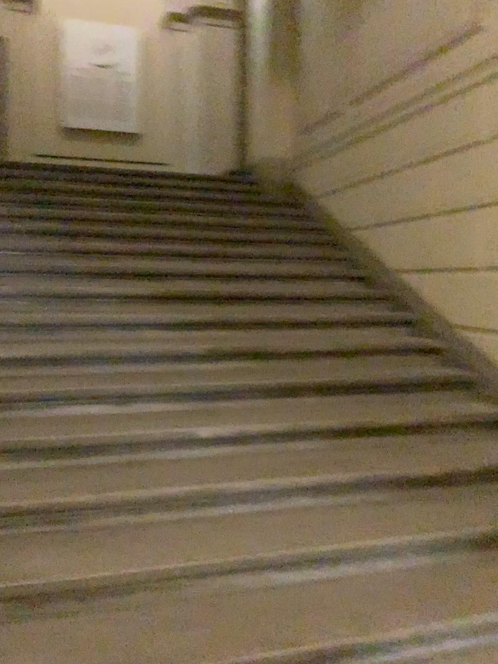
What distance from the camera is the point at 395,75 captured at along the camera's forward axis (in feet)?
14.0

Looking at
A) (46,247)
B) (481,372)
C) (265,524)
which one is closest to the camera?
(265,524)

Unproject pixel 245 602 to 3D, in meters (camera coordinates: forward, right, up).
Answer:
(1.92, -0.01, -0.88)

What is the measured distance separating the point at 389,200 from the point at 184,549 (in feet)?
10.1

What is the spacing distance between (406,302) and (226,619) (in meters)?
2.66

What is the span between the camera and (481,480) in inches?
103

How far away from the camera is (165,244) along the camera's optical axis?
14.2 ft

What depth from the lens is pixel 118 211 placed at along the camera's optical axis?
15.6 ft

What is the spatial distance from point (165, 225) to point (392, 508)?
9.77 ft

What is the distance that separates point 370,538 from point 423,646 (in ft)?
1.34

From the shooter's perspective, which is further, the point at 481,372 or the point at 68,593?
the point at 481,372

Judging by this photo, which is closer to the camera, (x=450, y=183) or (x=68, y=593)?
(x=68, y=593)

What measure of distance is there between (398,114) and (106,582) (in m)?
3.63

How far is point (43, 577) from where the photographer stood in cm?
185

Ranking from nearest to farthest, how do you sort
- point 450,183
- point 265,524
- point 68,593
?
point 68,593 < point 265,524 < point 450,183

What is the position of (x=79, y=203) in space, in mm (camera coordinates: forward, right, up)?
(4841, -1384, 1051)

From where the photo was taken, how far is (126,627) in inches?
70.2

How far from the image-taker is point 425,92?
3.91 meters

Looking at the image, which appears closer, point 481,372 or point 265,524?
point 265,524

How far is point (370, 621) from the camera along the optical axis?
6.14 feet

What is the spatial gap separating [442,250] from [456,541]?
2.01m

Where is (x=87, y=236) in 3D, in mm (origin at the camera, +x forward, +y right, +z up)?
(4324, -1176, 697)

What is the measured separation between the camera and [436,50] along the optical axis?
12.5 feet
